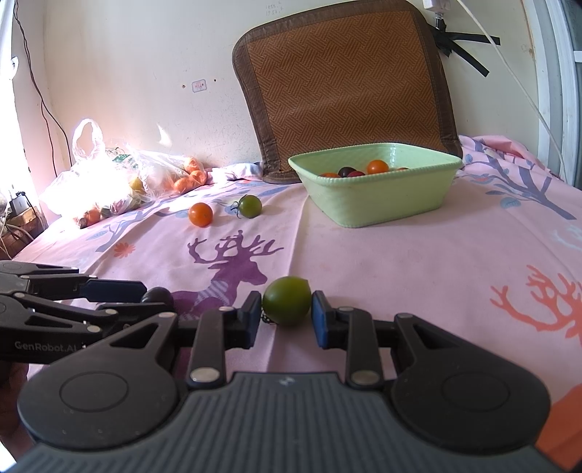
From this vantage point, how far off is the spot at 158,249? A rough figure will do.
The camera is 28 cm from the spot at 158,249.
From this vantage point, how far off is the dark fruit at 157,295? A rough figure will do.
The camera is 16 cm from the dark fruit at 157,295.
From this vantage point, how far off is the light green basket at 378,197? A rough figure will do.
The camera is 23 cm from the light green basket at 378,197.
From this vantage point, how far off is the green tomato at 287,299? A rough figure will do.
The camera is 14 cm from the green tomato at 287,299.
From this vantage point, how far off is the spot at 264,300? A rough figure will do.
The camera is 14 cm from the spot at 264,300.
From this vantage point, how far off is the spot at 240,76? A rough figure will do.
The camera is 46 cm from the spot at 240,76.
